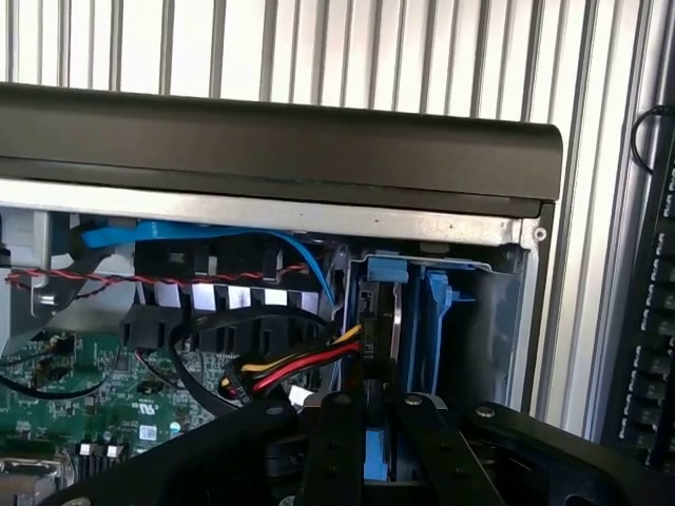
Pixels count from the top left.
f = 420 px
What's the depth to the spot at (99, 167), in cm?
15.8 cm
Is the spot at (36, 458) less than 82 cm out from the lens?
Yes
I want to know how far the spot at (602, 336) is from the spot at (50, 88). (Unit: cm)
39.9 cm
Which is further into the scene, the spot at (145, 297) or the spot at (87, 143)?
The spot at (145, 297)
Between the spot at (99, 167) and the spot at (75, 333), how far is it, in cm?
22.2 cm
What's the depth to the spot at (602, 336), in cm?
33.9 cm
